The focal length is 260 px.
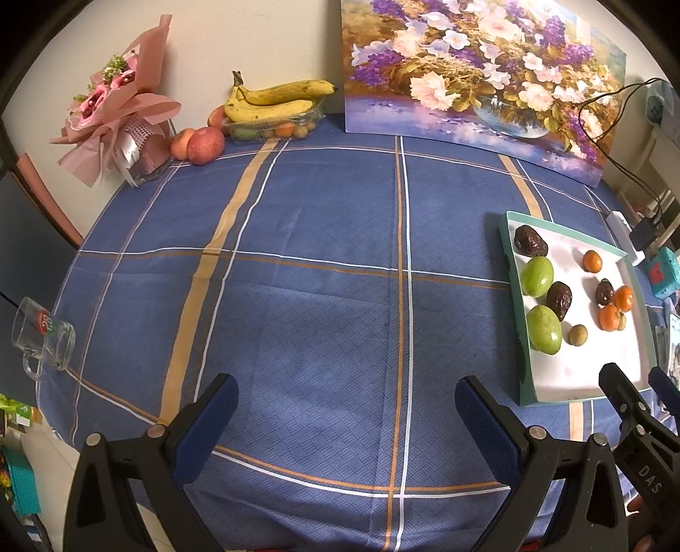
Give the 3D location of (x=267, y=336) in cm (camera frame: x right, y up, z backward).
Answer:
(-7.2, -3.7, -23.8)

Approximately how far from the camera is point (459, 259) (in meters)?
0.270

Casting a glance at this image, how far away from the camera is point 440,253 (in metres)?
0.274

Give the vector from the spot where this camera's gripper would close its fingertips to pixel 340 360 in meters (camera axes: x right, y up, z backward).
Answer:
(-0.003, -0.021, -0.096)

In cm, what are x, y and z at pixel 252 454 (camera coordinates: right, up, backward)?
(-8.0, -13.6, -18.8)

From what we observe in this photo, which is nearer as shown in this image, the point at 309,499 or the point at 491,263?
the point at 309,499

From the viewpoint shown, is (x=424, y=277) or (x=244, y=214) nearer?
(x=424, y=277)

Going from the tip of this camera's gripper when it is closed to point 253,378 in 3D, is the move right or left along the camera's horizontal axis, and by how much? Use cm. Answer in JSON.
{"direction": "left", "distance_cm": 8.2}

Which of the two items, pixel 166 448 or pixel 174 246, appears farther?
pixel 174 246

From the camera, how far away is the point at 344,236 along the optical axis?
0.947ft

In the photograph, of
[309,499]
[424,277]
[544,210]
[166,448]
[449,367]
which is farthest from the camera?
[544,210]

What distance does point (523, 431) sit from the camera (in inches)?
2.40

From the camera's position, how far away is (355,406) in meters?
0.207

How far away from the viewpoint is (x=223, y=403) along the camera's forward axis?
8.8cm

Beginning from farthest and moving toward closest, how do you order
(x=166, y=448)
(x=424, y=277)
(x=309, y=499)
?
(x=424, y=277) > (x=309, y=499) > (x=166, y=448)

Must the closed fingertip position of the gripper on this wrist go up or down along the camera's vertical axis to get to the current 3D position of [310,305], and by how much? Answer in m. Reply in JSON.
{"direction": "up", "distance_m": 0.027}

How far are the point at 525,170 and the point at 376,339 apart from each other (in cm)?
42.5

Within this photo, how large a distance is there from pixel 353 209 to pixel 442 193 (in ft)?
0.415

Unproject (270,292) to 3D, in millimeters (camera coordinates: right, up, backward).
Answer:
(-74, 5, -260)

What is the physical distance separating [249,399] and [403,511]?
16.8cm

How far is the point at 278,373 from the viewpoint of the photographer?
8.74 inches

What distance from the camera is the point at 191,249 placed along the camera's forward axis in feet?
0.963

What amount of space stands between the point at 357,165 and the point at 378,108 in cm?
13.6

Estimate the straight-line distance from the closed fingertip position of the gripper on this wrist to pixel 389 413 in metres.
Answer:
0.103

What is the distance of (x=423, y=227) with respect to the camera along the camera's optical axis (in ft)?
0.954

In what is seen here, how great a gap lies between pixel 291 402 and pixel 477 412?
16.7cm

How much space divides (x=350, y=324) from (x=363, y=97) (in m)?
0.379
